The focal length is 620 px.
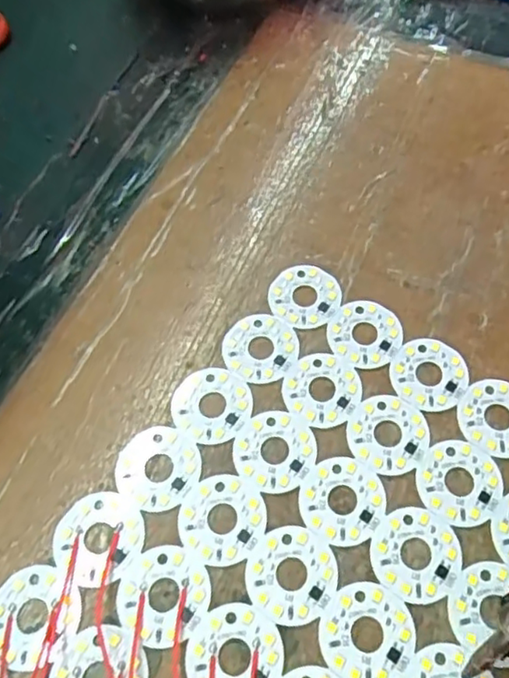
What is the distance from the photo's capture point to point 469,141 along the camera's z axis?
0.998 ft

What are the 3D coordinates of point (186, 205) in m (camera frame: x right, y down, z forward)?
(-0.032, -0.063, 0.294)

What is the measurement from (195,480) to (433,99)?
0.755 feet

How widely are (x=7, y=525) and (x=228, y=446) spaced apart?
83 millimetres

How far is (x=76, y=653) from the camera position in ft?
0.694

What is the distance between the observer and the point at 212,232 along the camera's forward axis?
11.27 inches

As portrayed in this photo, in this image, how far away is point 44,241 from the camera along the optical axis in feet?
0.970

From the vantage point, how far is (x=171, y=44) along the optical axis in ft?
1.167

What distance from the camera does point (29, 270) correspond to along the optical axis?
288mm

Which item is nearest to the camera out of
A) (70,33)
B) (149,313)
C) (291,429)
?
(291,429)

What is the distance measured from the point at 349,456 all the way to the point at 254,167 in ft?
0.492

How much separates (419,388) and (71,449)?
5.35 inches

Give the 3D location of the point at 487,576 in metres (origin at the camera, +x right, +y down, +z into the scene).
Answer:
(0.079, 0.081, 0.212)

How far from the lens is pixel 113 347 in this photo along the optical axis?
26.1 centimetres

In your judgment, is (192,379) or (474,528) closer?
(474,528)

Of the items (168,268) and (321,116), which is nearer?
(168,268)

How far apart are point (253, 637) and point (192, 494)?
0.170 ft

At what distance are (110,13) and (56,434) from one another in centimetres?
26.3

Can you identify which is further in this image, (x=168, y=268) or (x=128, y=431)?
(x=168, y=268)

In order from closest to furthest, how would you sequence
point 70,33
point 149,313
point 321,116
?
point 149,313
point 321,116
point 70,33

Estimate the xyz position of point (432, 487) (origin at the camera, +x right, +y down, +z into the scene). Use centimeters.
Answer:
(6.5, 5.4, 22.7)

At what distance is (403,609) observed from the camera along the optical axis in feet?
0.687

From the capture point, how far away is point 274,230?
284 millimetres
